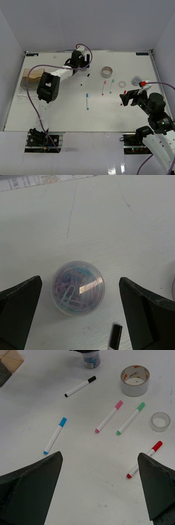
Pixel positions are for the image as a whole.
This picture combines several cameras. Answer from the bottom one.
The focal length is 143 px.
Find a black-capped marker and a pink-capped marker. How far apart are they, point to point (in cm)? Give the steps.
Black-capped marker: at (80, 386), depth ≈ 47.8 cm
Pink-capped marker: at (109, 416), depth ≈ 41.3 cm
Offset across the image ≈ 14.8 cm
Depth offset = 47.8 - 41.3 = 6.5 cm
Distance = √(offset across the image² + depth offset²) = √(14.8² + 6.5²) = 16.2 cm
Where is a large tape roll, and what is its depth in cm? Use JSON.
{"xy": [135, 380], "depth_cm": 46.0}
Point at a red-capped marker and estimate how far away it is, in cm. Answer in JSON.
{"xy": [134, 470], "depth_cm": 34.0}
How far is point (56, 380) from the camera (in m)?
0.52
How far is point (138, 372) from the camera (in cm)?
44.2
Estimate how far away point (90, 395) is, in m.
0.47
